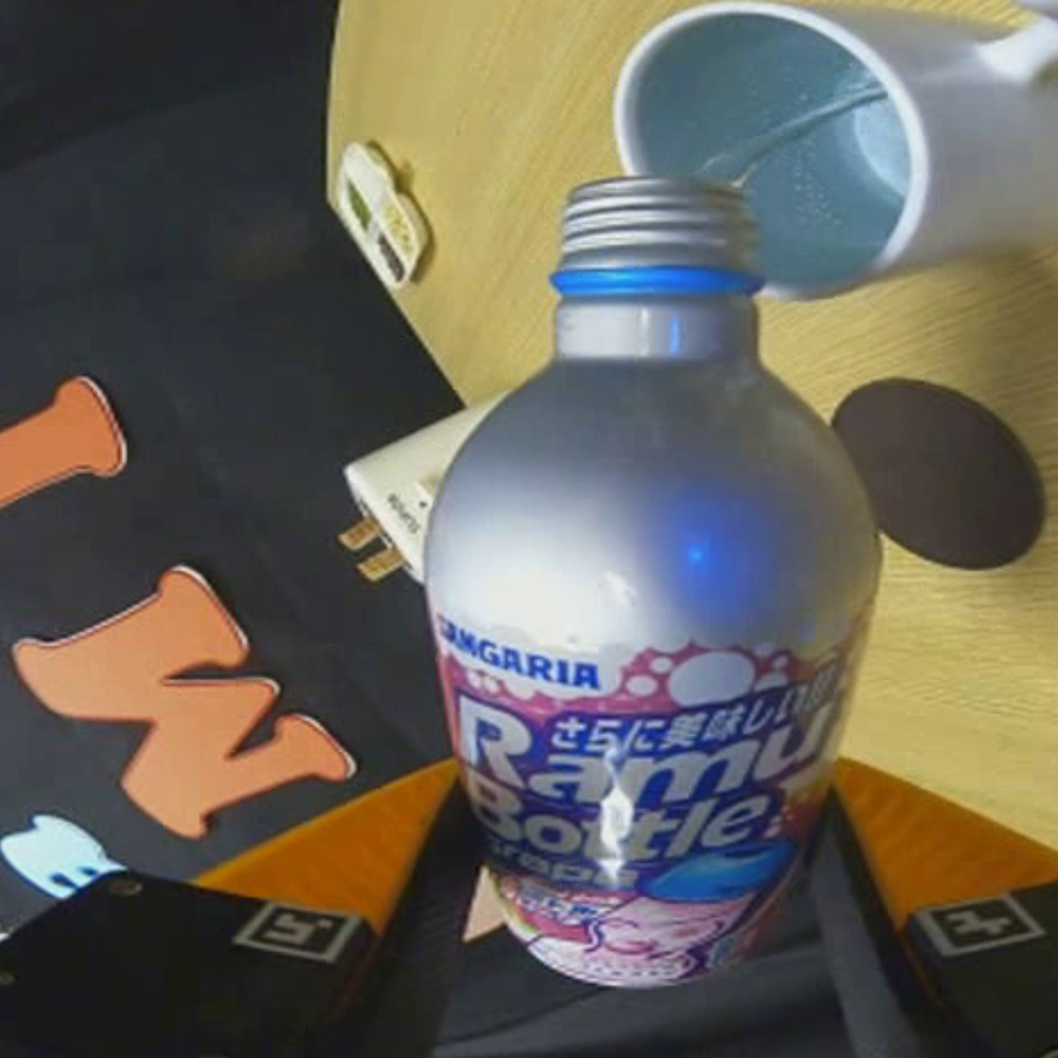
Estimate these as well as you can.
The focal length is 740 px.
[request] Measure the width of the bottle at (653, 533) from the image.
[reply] ~5.9 centimeters
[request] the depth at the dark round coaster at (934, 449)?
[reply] ~21.8 centimeters
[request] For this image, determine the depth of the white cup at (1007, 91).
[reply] ~8.9 centimeters
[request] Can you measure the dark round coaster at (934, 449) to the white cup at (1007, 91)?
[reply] ~14.5 centimeters
